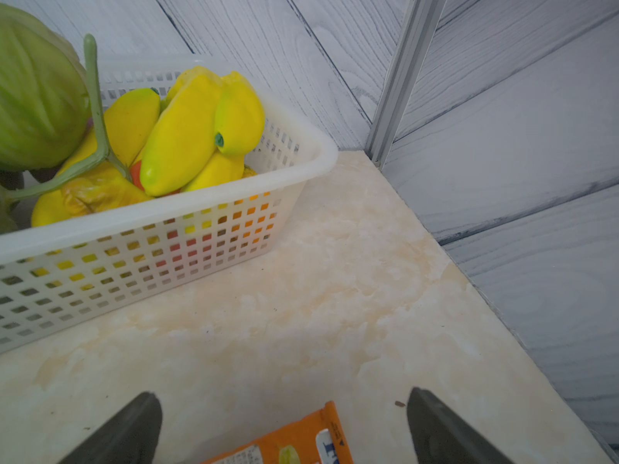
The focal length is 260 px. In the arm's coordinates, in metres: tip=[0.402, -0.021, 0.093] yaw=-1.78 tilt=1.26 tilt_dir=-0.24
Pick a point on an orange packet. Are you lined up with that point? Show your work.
Orange packet: at (292, 442)
Spot straight below the gripper: (275, 433)
Error right in the image ≈ 0.009 m
Error up in the image ≈ -0.003 m
Image right, in the arm's axes = (cos(yaw), sin(yaw)) = (cos(-1.78), sin(-1.78)) = (-0.208, -0.978)
Image up, in the arm's axes = (-sin(yaw), cos(yaw)) = (0.978, -0.208)
Move = error right · image right + error up · image up = 0.009 · (-0.208, -0.978) + (-0.003) · (0.978, -0.208) = (-0.005, -0.008) m
Goal = tip + move = (0.402, -0.021) + (-0.005, -0.008) = (0.397, -0.029) m
Distance to move = √((-0.005)² + (-0.008)²) = 0.009 m
Lined up (within 0.02 m)? 0.009 < 0.02, so yes
